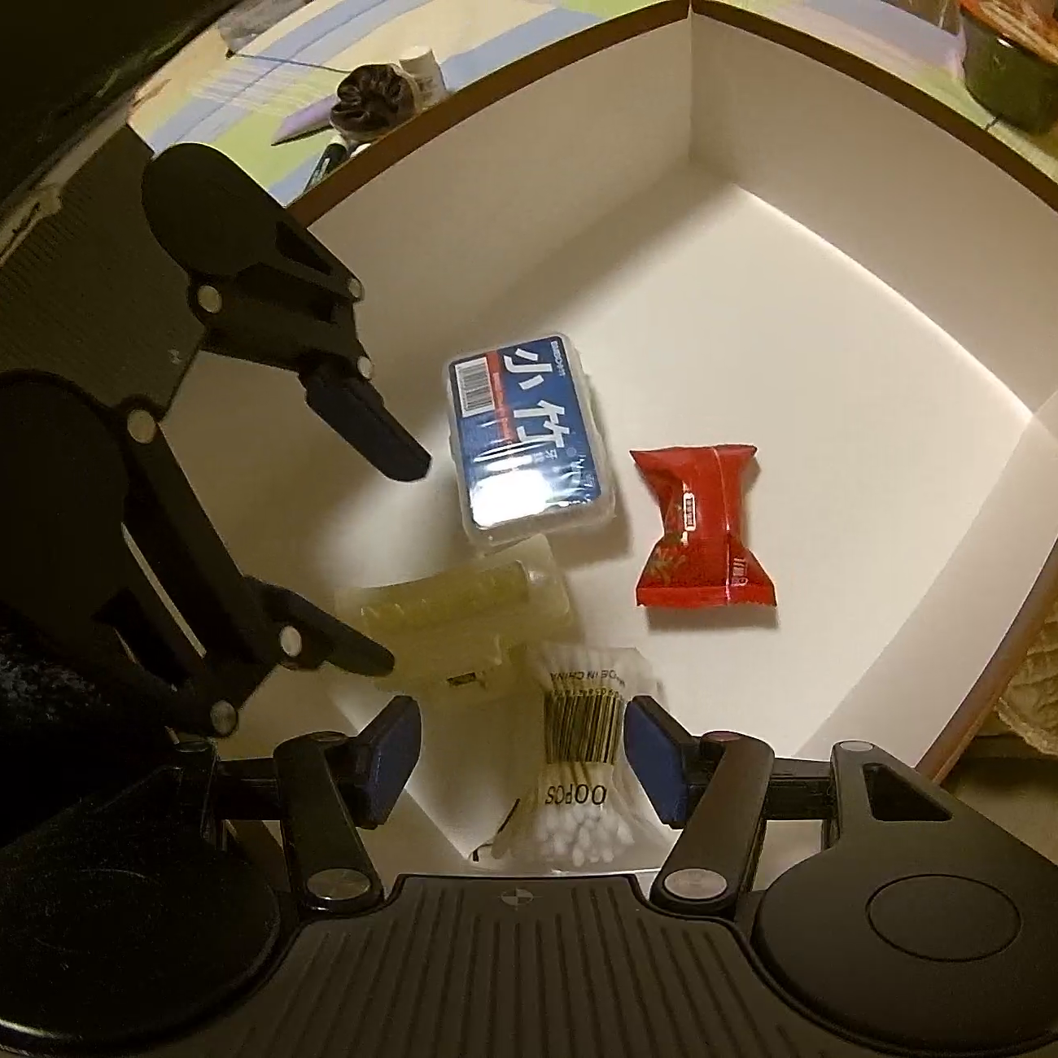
the white box vs the blue floss-pick case nearer: the blue floss-pick case
width across the blue floss-pick case: 6 cm
